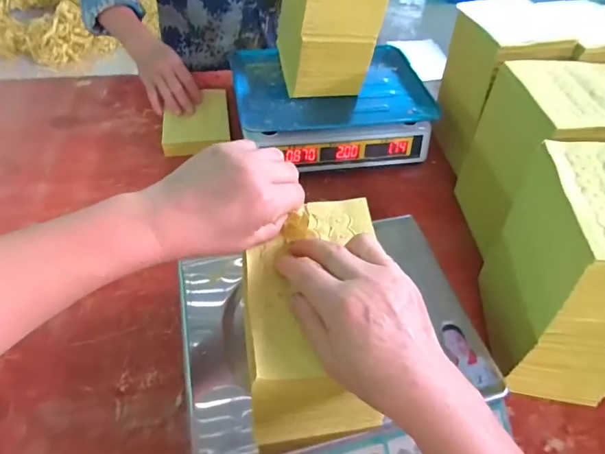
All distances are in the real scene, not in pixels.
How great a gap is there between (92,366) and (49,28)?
2550 mm

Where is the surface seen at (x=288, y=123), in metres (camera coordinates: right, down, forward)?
(-0.022, -0.162, 0.614)

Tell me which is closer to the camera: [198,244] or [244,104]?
[198,244]

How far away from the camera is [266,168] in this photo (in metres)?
0.309

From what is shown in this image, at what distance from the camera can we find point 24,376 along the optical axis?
0.455 m

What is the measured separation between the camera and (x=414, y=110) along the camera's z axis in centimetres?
65.7

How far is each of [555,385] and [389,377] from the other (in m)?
0.320

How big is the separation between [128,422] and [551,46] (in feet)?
2.411

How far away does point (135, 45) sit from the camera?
73.1 centimetres

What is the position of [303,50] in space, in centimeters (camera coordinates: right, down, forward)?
(0.2, -26.4, 59.0)

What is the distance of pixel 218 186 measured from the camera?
288 mm

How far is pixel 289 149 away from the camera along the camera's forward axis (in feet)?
2.072

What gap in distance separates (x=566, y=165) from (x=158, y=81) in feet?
2.154

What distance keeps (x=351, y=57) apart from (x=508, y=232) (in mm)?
351

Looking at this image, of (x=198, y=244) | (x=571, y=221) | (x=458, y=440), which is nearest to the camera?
(x=458, y=440)

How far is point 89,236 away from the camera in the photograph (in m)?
0.244

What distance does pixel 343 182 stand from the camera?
0.677 metres

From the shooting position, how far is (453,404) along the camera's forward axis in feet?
0.791

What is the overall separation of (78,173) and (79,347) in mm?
327

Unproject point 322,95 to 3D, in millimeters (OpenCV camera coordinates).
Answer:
(34, -222, 666)

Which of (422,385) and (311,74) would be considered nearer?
(422,385)

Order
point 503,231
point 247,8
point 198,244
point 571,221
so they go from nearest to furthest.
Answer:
point 198,244 → point 571,221 → point 503,231 → point 247,8

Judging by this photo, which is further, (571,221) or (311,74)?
(311,74)
